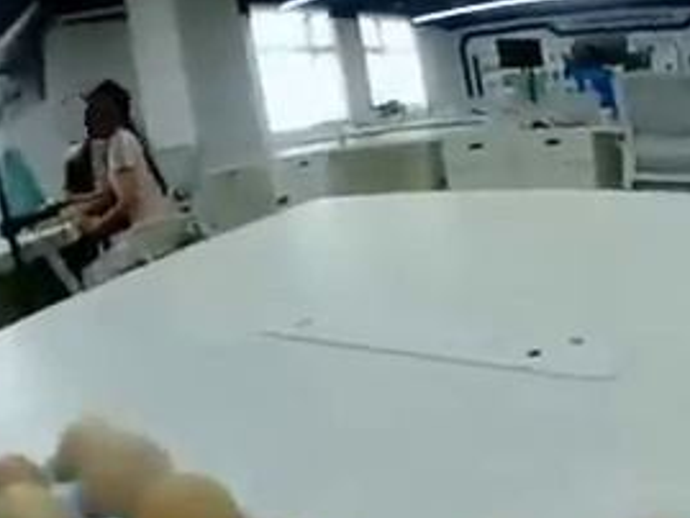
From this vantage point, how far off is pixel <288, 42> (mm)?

5569 millimeters

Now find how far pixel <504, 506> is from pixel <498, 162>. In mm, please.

2399 millimeters

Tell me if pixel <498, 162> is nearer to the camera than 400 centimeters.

Yes

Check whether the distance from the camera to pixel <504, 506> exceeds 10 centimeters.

Yes

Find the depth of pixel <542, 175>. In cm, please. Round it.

231 centimeters

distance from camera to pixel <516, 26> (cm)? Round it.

597 centimeters

